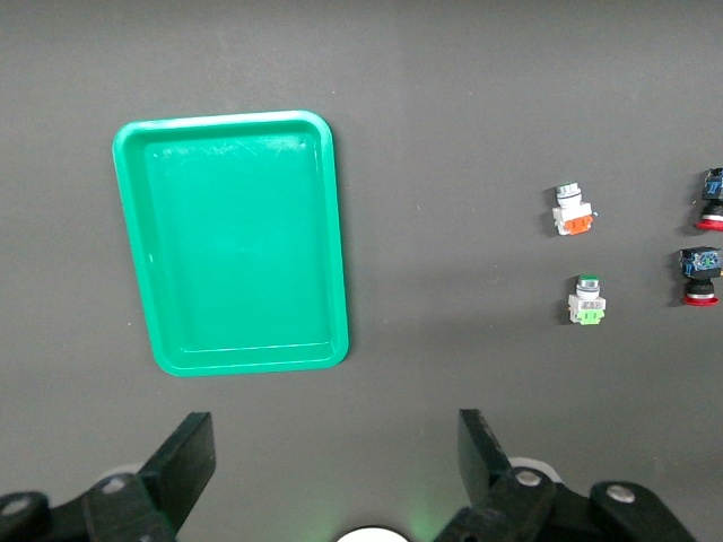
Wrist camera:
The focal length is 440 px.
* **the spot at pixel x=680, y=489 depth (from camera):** 68.3 centimetres
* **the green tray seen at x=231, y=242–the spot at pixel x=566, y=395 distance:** 52.6 centimetres
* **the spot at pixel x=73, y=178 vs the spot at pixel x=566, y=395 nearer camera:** the spot at pixel x=73, y=178
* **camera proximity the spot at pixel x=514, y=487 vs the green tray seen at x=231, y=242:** the spot at pixel x=514, y=487
